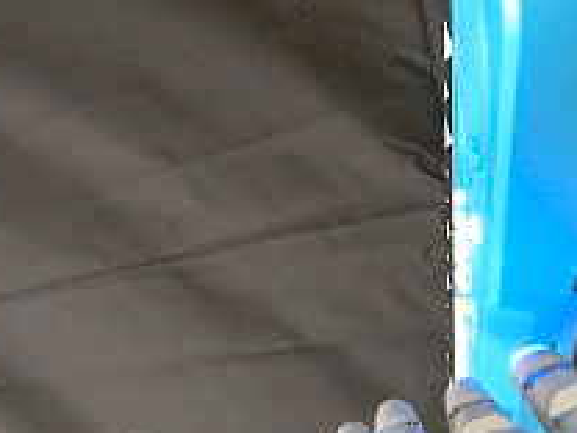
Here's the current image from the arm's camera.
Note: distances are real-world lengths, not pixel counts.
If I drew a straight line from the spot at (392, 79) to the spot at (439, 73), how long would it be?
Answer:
0.044 m
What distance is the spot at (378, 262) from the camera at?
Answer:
0.603 m
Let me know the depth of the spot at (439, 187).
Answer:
0.601 m
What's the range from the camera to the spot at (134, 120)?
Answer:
0.682 m
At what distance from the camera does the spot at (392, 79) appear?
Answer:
0.629 m
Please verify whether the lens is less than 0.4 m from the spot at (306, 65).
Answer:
No
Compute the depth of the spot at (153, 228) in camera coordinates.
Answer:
0.659 m
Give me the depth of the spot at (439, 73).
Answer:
0.619 m
